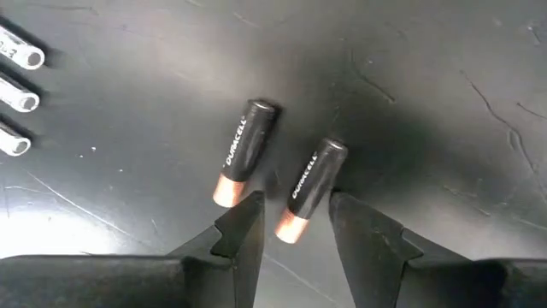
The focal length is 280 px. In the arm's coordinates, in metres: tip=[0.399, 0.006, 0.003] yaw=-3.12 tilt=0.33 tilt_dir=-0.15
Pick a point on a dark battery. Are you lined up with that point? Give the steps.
Dark battery: at (309, 188)
Going straight down, the gripper lands at: (301, 205)
Offset right in the picture ≈ 0.003 m
Offset up in the picture ≈ 0.007 m
Picture right, in the arm's axes = (cos(yaw), sin(yaw)) = (cos(-3.12), sin(-3.12)) = (-1.000, -0.022)
Picture up, in the arm's axes = (-sin(yaw), cos(yaw)) = (0.022, -1.000)
Move = offset right × picture right + offset up × picture up = 0.003 × (-1.000, -0.022) + 0.007 × (0.022, -1.000) = (-0.003, -0.007) m
Target = tip + move = (0.399, 0.006) + (-0.003, -0.007) = (0.396, -0.001) m
Length of the move = √((-0.003)² + (-0.007)²) = 0.008 m
Lined up (within 0.02 m)? 0.008 < 0.02, so yes
